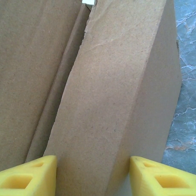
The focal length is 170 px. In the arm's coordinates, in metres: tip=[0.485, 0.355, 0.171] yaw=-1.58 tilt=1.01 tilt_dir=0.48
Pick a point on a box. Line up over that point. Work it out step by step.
Box: pixel (117, 77)
Where the gripper would land: (94, 163)
Gap right in the picture ~ 0.027 m
Gap up in the picture ~ 0.039 m
Picture right, in the arm's axes = (cos(yaw), sin(yaw)) = (cos(-1.58), sin(-1.58)) = (-0.009, -1.000)
Picture up, in the arm's axes = (-sin(yaw), cos(yaw)) = (1.000, -0.009)
Move = gap right * picture right + gap up * picture up = 0.027 * (-0.009, -1.000) + 0.039 * (1.000, -0.009) = (0.039, -0.027) m
Target = tip + move = (0.485, 0.355) + (0.039, -0.027) = (0.524, 0.328) m
Length of the move = sqrt(0.039**2 + (-0.027)**2) = 0.047 m
Lined up before moving (within 0.02 m)? 0.047 >= 0.02, so no
